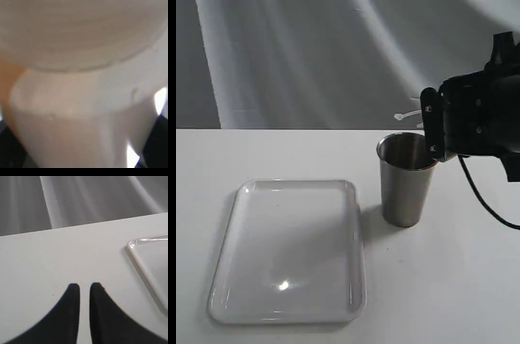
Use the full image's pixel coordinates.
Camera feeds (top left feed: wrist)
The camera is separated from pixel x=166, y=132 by 9.0 centimetres.
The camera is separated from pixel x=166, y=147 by 8.8 centimetres.
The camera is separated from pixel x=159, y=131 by 9.5 centimetres.
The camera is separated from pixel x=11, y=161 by 9.4 centimetres.
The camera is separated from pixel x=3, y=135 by 8.6 centimetres.
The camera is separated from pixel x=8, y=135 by 9.0 centimetres.
